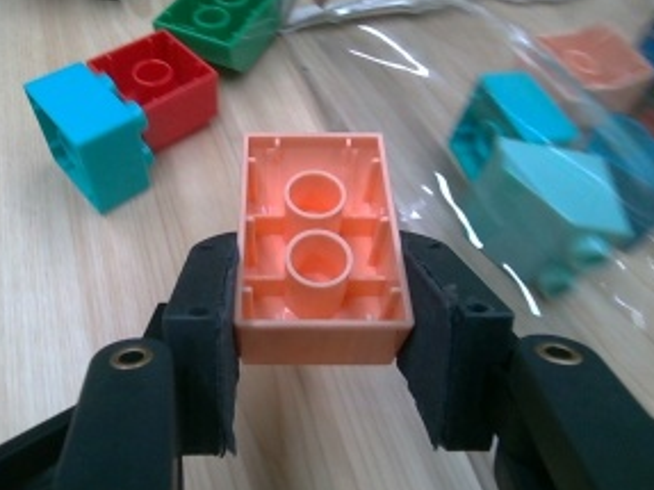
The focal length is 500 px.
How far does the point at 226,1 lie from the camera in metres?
0.19

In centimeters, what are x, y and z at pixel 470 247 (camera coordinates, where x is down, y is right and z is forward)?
(0.1, 4.5, 16.4)

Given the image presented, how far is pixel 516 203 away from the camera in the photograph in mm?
144

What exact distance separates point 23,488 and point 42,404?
0.07 meters

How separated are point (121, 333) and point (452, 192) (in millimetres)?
116

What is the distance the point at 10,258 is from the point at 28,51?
100 millimetres

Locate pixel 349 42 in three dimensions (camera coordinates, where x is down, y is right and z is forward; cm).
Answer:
(-8.8, 0.9, 21.6)

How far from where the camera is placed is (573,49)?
0.618ft

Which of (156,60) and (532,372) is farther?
(156,60)

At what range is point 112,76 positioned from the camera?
15.8cm

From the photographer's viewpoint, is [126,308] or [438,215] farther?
[438,215]

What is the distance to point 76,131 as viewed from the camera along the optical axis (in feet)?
0.42

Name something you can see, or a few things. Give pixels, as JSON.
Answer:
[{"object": "salmon-orange brick", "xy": [320, 247]}]

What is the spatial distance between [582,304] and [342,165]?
0.296ft

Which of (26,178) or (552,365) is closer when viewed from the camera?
(552,365)

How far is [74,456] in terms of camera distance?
0.162 feet

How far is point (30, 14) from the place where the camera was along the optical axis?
199mm

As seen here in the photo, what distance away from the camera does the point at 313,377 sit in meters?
0.13
